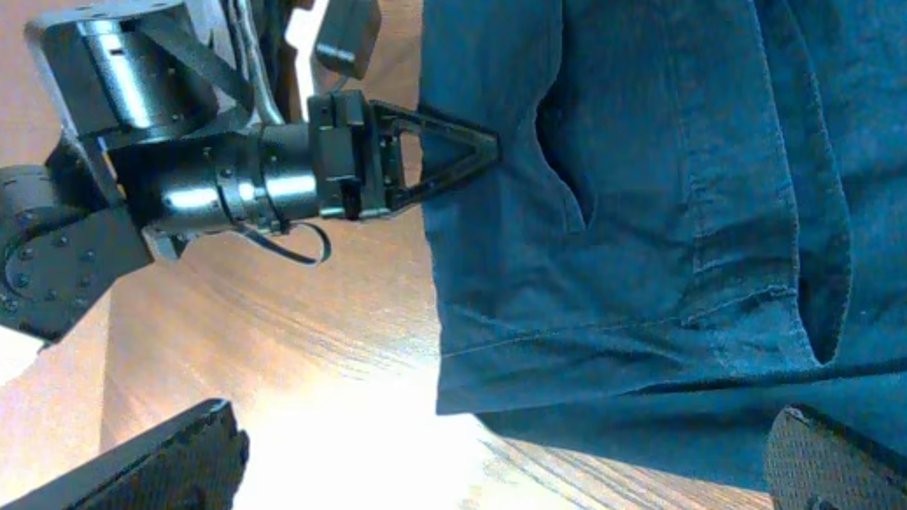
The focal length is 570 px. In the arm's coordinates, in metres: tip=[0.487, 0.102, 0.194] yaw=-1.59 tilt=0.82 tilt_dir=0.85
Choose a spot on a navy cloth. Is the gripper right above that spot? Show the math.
Navy cloth: at (748, 240)
Going straight down, the gripper lands at: (791, 328)
Gap right in the picture ~ -0.018 m
Gap up in the picture ~ 0.038 m
Picture right, in the arm's axes = (cos(yaw), sin(yaw)) = (cos(-1.59), sin(-1.59)) = (-0.019, -1.000)
Picture up, in the arm's axes = (-sin(yaw), cos(yaw)) = (1.000, -0.019)
Move = gap right * picture right + gap up * picture up = -0.018 * (-0.019, -1.000) + 0.038 * (1.000, -0.019) = (0.038, 0.017) m
New position = tip + move = (0.487, 0.102) + (0.038, 0.017) = (0.525, 0.119) m
Length of the move = sqrt(0.038**2 + 0.017**2) = 0.042 m
Lined up (within 0.02 m)? 0.042 >= 0.02, so no
